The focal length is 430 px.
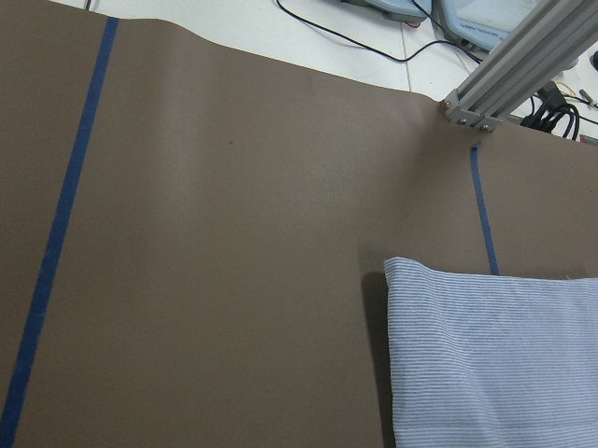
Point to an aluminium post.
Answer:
(508, 62)

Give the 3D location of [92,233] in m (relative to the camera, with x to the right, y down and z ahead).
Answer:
(-0.154, 0.005, 0.323)

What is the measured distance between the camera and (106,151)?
13.91 inches

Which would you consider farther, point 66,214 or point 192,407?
point 66,214

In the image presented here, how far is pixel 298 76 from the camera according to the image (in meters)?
0.461

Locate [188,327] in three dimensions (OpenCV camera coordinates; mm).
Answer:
(-81, 74, 319)

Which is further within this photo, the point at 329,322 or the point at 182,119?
the point at 182,119

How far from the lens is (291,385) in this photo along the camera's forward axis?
32.7cm

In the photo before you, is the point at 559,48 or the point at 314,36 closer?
the point at 559,48

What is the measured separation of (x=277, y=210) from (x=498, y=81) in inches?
10.84

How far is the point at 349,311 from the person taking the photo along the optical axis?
0.369 metres

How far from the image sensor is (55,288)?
29.9cm

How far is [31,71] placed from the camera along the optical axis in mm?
360

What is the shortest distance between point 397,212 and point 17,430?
34.5 centimetres

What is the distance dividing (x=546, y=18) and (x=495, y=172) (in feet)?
0.561

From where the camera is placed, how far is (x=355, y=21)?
27.61 inches

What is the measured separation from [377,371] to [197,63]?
328 millimetres

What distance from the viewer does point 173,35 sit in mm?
426
